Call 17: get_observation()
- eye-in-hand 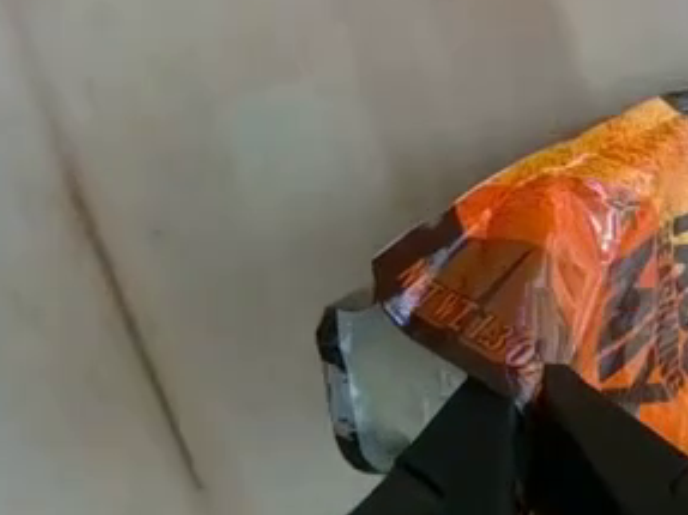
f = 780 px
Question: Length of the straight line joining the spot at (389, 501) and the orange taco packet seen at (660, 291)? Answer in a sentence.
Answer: The spot at (389, 501) and the orange taco packet seen at (660, 291) are 80 millimeters apart.

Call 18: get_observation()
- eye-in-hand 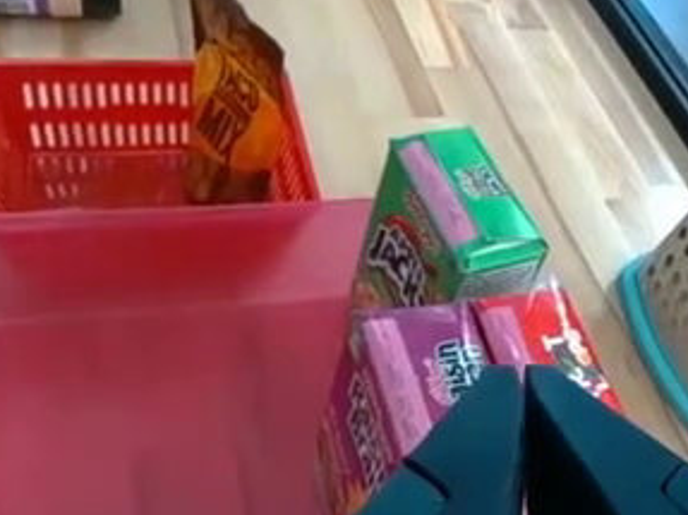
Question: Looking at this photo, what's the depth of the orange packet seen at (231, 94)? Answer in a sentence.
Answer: Measured from the camera, the orange packet seen at (231, 94) is 406 millimeters away.

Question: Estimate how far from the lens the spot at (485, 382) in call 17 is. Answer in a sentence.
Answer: The spot at (485, 382) in call 17 appears at a camera distance of 98 millimeters.

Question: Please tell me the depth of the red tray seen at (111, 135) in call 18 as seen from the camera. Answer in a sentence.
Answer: The range from the camera to the red tray seen at (111, 135) in call 18 is 456 millimeters.

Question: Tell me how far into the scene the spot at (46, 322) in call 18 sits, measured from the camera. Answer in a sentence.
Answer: The spot at (46, 322) in call 18 appears at a camera distance of 393 millimeters.

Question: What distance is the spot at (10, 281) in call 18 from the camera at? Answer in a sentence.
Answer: The distance from the camera to the spot at (10, 281) in call 18 is 372 millimeters.

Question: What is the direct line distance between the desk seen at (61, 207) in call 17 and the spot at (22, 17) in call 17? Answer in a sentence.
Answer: In the real scene, the desk seen at (61, 207) in call 17 and the spot at (22, 17) in call 17 are separated by 27 millimeters, point to point.

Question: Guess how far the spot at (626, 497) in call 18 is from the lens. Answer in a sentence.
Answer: The spot at (626, 497) in call 18 appears at a camera distance of 65 millimeters.

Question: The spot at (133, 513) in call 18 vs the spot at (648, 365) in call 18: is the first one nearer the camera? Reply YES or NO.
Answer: YES

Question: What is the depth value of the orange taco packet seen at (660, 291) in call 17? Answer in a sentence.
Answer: The orange taco packet seen at (660, 291) in call 17 sits 128 millimeters from the camera.

